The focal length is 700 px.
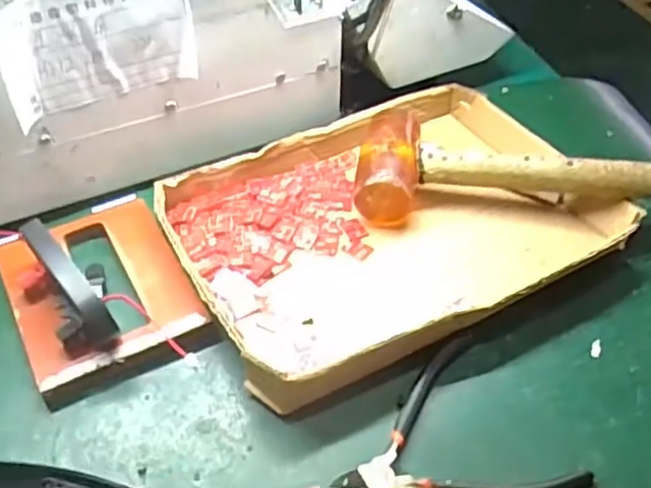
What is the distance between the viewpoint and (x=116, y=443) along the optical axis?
445mm

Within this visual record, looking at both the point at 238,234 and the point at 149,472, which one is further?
the point at 238,234

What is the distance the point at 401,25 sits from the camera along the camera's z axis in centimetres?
63.2

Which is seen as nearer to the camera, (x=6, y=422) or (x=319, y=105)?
(x=6, y=422)

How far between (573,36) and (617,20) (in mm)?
224

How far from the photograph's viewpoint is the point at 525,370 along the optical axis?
485 mm

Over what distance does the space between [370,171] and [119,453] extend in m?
0.275

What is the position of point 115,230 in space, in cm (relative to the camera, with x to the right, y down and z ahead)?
(-16.6, -1.1, 55.6)

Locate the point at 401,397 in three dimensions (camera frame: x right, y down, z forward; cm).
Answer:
(5.0, 10.1, 46.4)

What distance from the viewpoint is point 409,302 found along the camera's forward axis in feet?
1.709

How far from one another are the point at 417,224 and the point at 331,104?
0.495 ft

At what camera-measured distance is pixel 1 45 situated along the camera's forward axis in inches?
18.12

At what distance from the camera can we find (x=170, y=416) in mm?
459

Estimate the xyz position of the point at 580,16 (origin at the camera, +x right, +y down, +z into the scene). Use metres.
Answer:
(0.856, -0.763, 2.357)

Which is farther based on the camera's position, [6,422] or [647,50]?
[647,50]

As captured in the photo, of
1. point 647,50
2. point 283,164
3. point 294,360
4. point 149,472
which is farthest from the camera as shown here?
point 647,50

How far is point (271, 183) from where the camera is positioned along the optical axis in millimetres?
611

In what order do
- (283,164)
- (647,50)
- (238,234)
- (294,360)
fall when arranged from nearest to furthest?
(294,360)
(238,234)
(283,164)
(647,50)

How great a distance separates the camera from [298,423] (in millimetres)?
457

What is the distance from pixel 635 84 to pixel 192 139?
1.590 metres

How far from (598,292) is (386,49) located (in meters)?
0.283

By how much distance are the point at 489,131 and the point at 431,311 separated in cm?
22.1

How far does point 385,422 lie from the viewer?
1.481 feet
